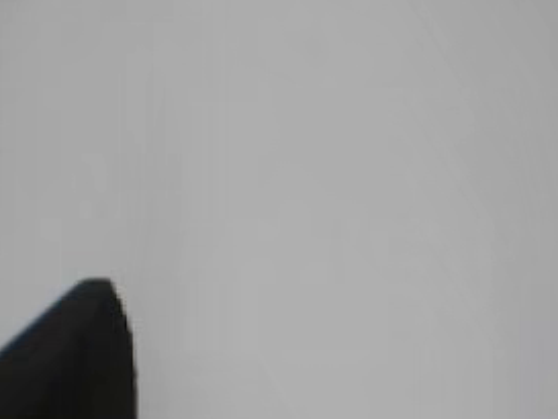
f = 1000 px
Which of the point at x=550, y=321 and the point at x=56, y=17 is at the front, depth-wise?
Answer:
point at x=550, y=321
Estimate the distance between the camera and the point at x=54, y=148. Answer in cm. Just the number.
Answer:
39.9
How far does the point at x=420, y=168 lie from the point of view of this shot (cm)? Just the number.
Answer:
37.6
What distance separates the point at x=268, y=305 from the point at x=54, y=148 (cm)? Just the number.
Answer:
10.9
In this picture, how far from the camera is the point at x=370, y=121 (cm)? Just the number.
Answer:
38.7
